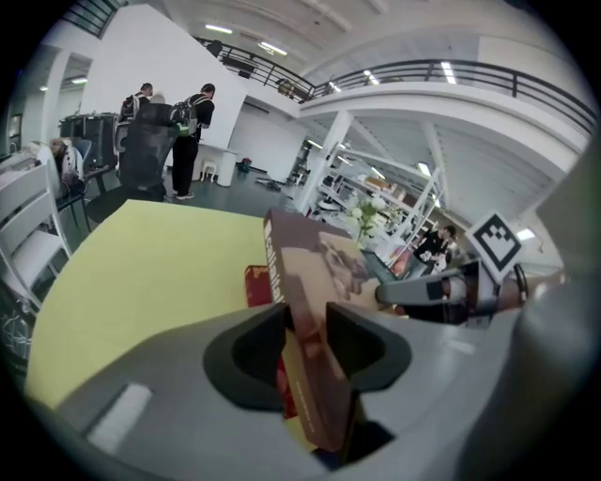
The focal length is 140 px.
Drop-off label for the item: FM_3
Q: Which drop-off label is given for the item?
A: The drop-off label is FM_3.
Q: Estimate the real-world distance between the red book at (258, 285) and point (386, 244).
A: ~1.73m
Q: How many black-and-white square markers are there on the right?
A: There is one black-and-white square marker.
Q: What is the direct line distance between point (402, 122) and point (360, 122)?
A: ~1.16m
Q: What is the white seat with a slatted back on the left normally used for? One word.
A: Sitting
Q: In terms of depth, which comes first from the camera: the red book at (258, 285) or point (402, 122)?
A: The red book at (258, 285)
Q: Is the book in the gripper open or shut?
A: Shut
